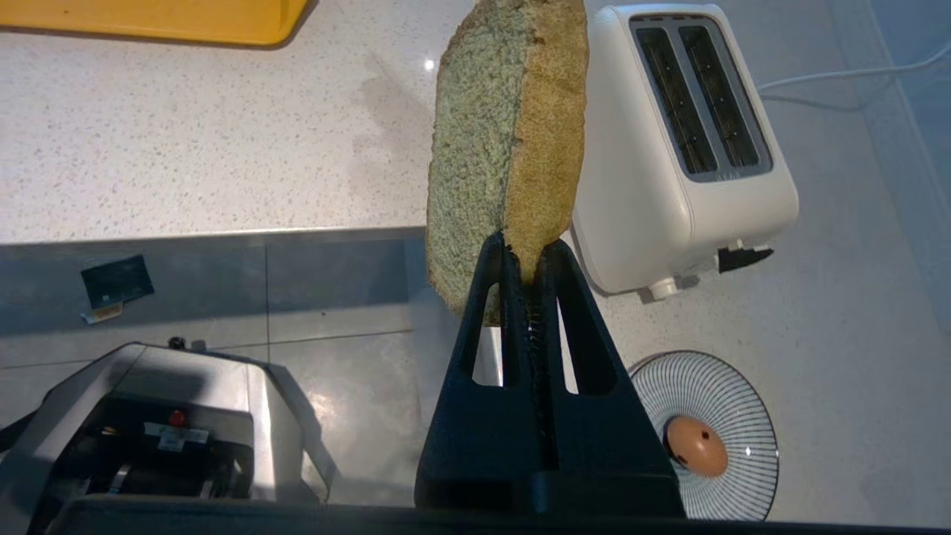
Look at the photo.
Q: For a two-finger grasp, how wide is the brown egg?
A: It's about 4.2 centimeters across.
Q: What's the distance from my viewpoint to the white toaster?
A: It's roughly 36.2 centimeters from the lens.
Q: Compute the depth of the striped plate in camera coordinates.
A: Looks like 47.7 centimeters.
Q: Estimate the camera's range to the brown egg.
A: 42.7 centimeters or so.
